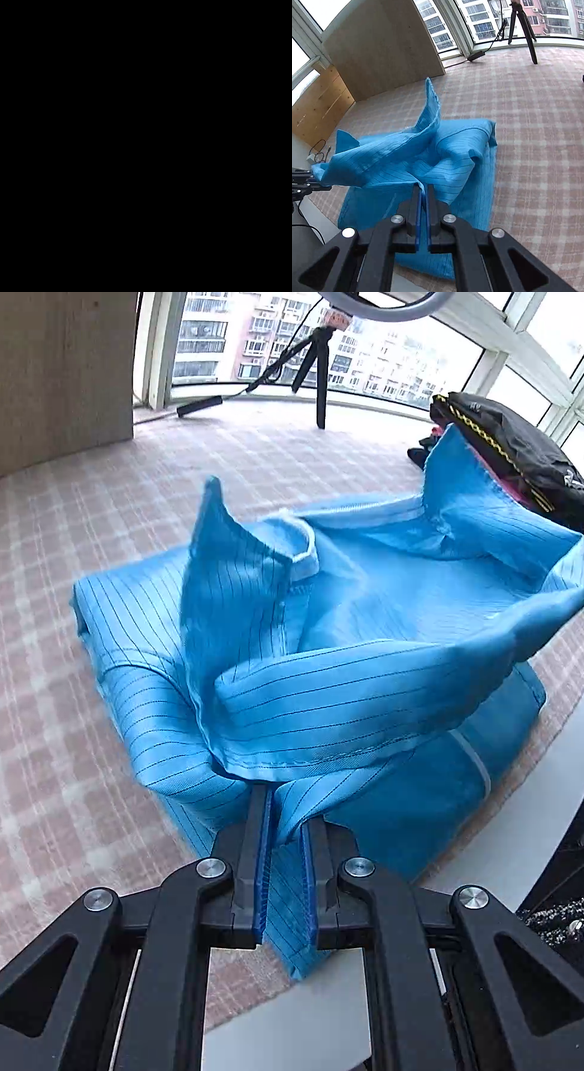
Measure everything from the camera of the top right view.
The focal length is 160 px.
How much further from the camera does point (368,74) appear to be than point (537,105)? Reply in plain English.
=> The range offset of point (368,74) beyond point (537,105) is 333 millimeters.
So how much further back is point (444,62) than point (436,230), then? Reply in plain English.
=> The difference in camera distance, point (444,62) minus point (436,230), is 506 millimeters.
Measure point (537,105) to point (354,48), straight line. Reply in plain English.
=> The distance from point (537,105) to point (354,48) is 703 millimeters.
